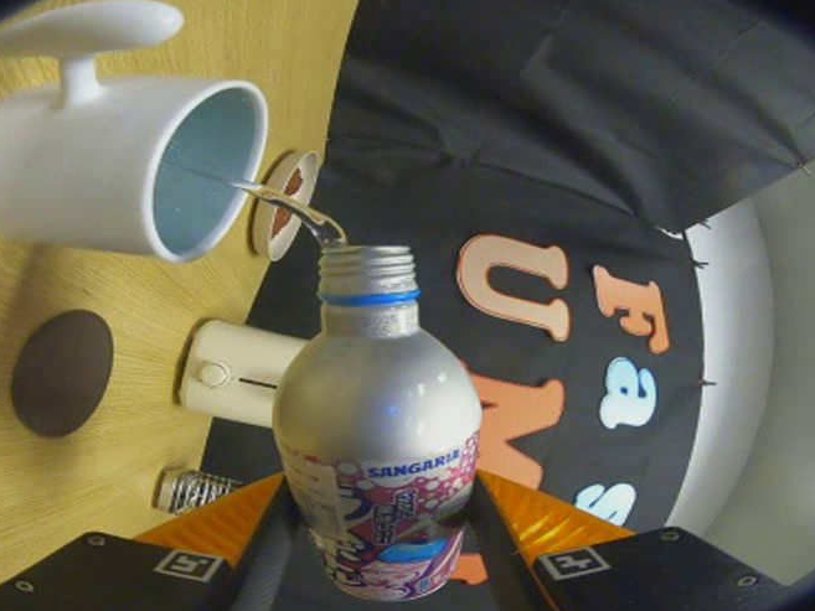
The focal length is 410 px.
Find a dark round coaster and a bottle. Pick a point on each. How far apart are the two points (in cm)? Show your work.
Dark round coaster: at (66, 356), depth ≈ 20.3 cm
Bottle: at (375, 402), depth ≈ 10.2 cm
Gap in the image plane ≈ 19.3 cm
Depth gap = 20.3 - 10.2 = 10.1 cm
Total distance = sqrt(gap in the image plane^2 + depth gap^2) = sqrt(19.3^2 + 10.1^2) = 21.8 cm
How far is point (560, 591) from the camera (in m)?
0.06
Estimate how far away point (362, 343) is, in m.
0.11
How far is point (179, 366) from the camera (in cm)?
42.8
